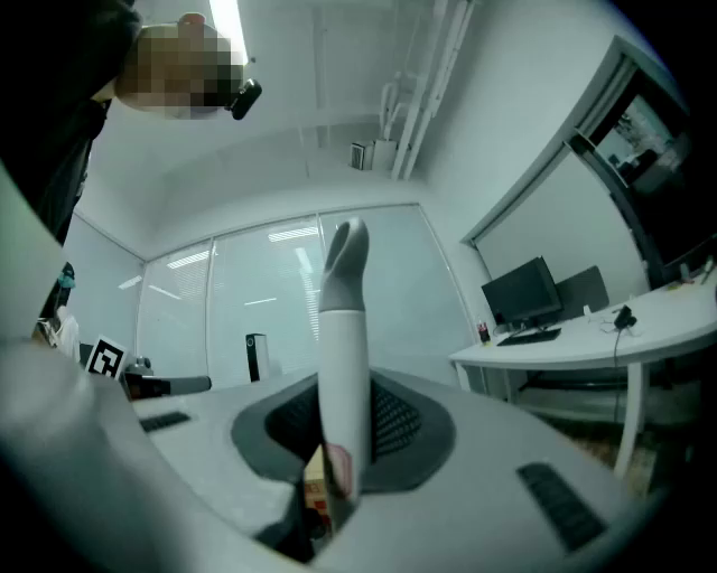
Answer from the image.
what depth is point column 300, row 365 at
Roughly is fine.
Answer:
1.2 m
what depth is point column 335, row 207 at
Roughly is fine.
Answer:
1.6 m
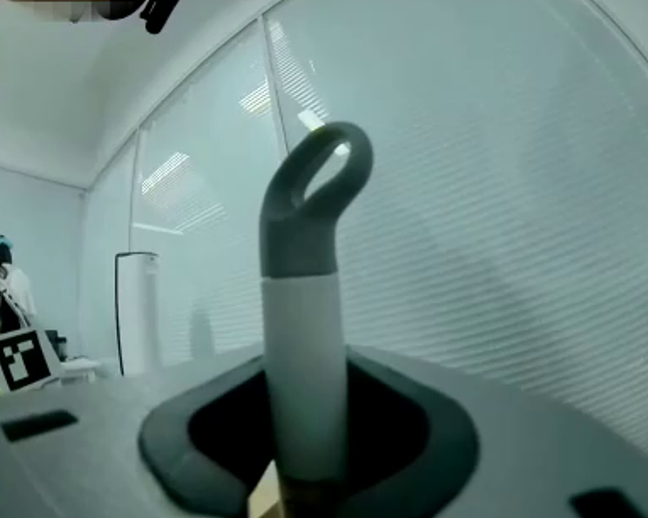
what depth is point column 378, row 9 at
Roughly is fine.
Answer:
0.6 m
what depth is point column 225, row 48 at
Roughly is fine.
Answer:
1.0 m
